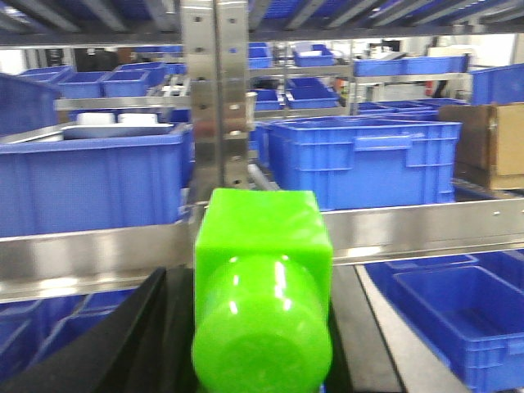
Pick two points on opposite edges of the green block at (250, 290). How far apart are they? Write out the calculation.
Physical size ≈ 3.1 cm
Edges: (194, 290), (329, 291)
Apparent size = √((329 − 194)² + (291 − 290)²) = 135 px
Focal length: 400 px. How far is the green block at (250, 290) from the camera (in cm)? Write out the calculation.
Distance from the camera = focal length × physical size / apparent size = 400 × 3.1 / 135 = 9.2 cm
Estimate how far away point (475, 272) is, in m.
1.325
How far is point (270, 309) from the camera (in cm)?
7.9
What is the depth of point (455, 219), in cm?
79.0
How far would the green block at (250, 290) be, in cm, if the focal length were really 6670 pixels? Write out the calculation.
Distance from the camera = focal length × physical size / apparent size = 6670 × 3.1 / 135 = 153.2 cm
